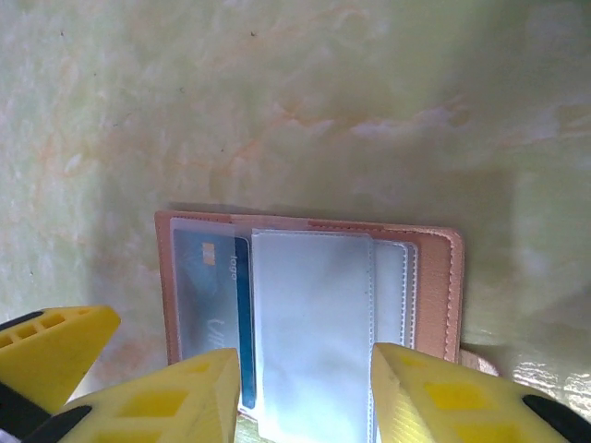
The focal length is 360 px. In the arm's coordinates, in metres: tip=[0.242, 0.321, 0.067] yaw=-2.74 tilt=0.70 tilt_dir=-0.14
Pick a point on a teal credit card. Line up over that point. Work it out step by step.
Teal credit card: pixel (212, 262)
Spot straight below the gripper: (382, 309)
Error right in the picture ≈ -0.087 m
Error up in the picture ≈ 0.009 m
Picture right, in the arm's axes = (cos(yaw), sin(yaw)) = (cos(-2.74), sin(-2.74)) = (-0.920, -0.391)
Picture up, in the arm's axes = (-sin(yaw), cos(yaw)) = (0.391, -0.920)
Move = error right · picture right + error up · picture up = -0.087 · (-0.920, -0.391) + 0.009 · (0.391, -0.920) = (0.084, 0.026) m
New position = tip + move = (0.242, 0.321) + (0.084, 0.026) = (0.326, 0.347) m
Length of the move = √(0.084² + 0.026²) = 0.088 m
Lined up before moving (within 0.02 m)? 0.088 ≥ 0.02, so no
